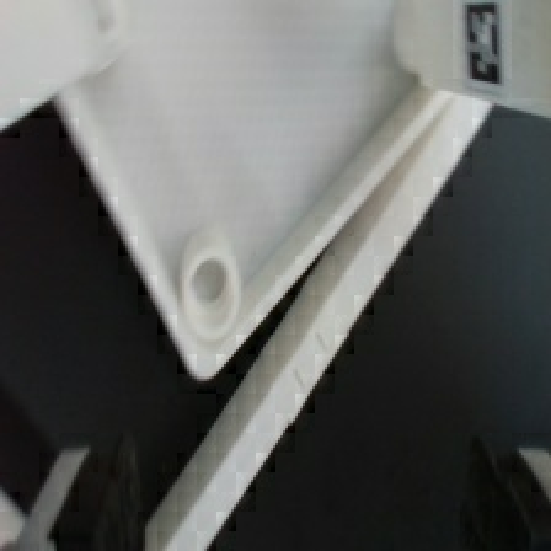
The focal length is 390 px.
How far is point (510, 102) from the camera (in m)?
0.17
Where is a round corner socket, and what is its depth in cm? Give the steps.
Position in the image: (210, 276)
Edges: (180, 285), (239, 285)
Apparent size = 239 − 180 = 59 px
Real size ≈ 3.4 cm
Distance from the camera = focal length × real size ÷ apparent size = 390 × 3.4 ÷ 59 = 22.5 cm
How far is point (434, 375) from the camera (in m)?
0.31
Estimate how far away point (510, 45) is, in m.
0.17
